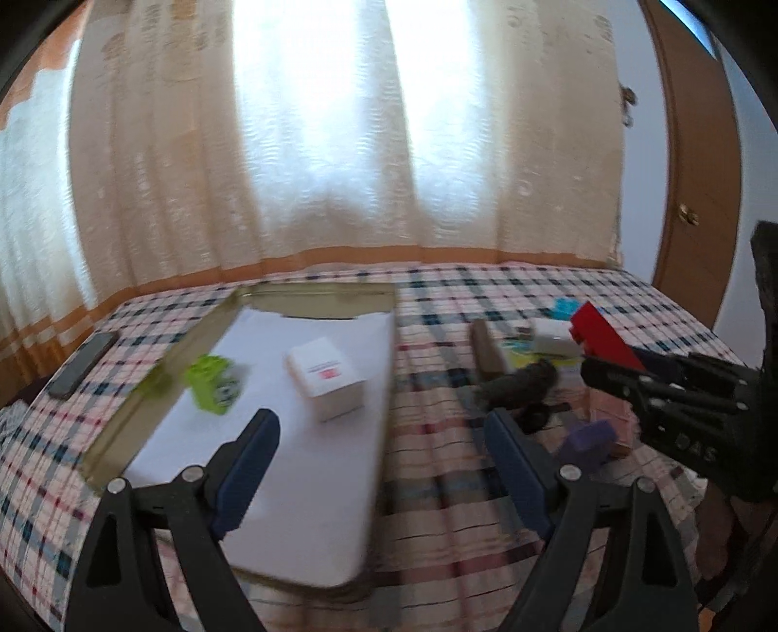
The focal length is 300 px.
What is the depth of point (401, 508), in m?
0.157
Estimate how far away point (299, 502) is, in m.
0.156
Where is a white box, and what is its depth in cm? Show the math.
Position in the image: (320, 369)
Opposite edges: (302, 391), (351, 364)
Apparent span = sqrt((351 - 302)^2 + (391 - 364)^2) = 56 px
True span: about 4.4 cm
Depth = focal length * true span / apparent span = 300 * 4.4 / 56 = 23.6 cm
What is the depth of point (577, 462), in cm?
14.7
